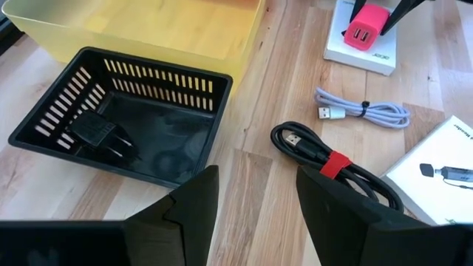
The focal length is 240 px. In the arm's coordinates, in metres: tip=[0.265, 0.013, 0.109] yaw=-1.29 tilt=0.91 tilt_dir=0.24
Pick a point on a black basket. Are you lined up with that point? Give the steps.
Black basket: at (44, 122)
Going straight down, the gripper lands at: (243, 229)
Gap right in the picture ≈ -0.175 m
Gap up in the picture ≈ 0.076 m
Picture right, in the arm's axes = (cos(yaw), sin(yaw)) = (cos(-1.29), sin(-1.29)) = (0.277, -0.961)
Picture up, in the arm's axes = (-sin(yaw), cos(yaw)) = (0.961, 0.277)
Move = gap right × picture right + gap up × picture up = -0.175 × (0.277, -0.961) + 0.076 × (0.961, 0.277) = (0.025, 0.189) m
Target = tip + move = (0.265, 0.013) + (0.025, 0.189) = (0.290, 0.202) m
Length of the move = √(0.025² + 0.189²) = 0.191 m
Lined up (within 0.02 m)? 0.191 ≥ 0.02, so no
